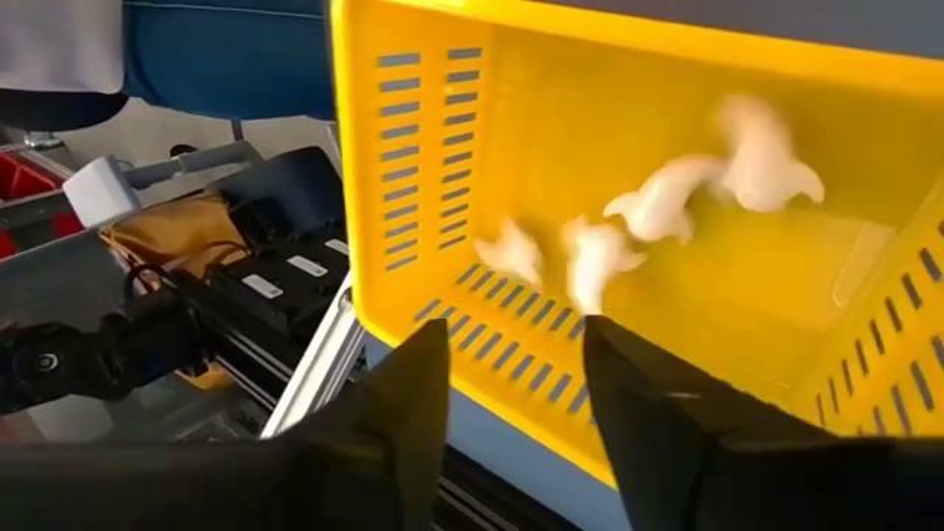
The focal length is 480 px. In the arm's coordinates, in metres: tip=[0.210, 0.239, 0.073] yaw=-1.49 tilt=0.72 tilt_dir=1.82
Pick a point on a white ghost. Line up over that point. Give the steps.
White ghost: at (599, 261)
Going straight down, the gripper lands at: (637, 251)
Offset right in the image ≈ -0.009 m
Offset up in the image ≈ -0.003 m
Image right, in the arm's axes = (cos(yaw), sin(yaw)) = (cos(-1.49), sin(-1.49)) = (0.081, -0.997)
Image up, in the arm's axes = (-sin(yaw), cos(yaw)) = (0.997, 0.081)
Move = offset right × image right + offset up × image up = -0.009 × (0.081, -0.997) + (-0.003) × (0.997, 0.081) = (-0.004, 0.009) m
Goal = tip + move = (0.210, 0.239) + (-0.004, 0.009) = (0.206, 0.248) m
Distance to move = √((-0.004)² + 0.009²) = 0.010 m
Lined up already (within 0.02 m)? 0.010 < 0.02, so yes
